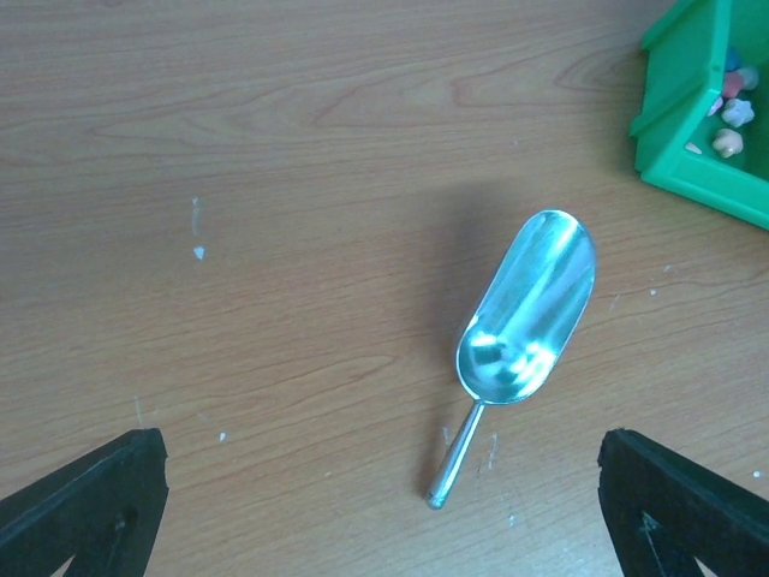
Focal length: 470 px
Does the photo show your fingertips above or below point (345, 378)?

below

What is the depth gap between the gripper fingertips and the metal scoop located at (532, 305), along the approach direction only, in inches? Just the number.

6.9

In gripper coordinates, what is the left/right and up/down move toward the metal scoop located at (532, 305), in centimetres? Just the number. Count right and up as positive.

(8.8, -5.2)

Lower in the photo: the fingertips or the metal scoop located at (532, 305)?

the fingertips

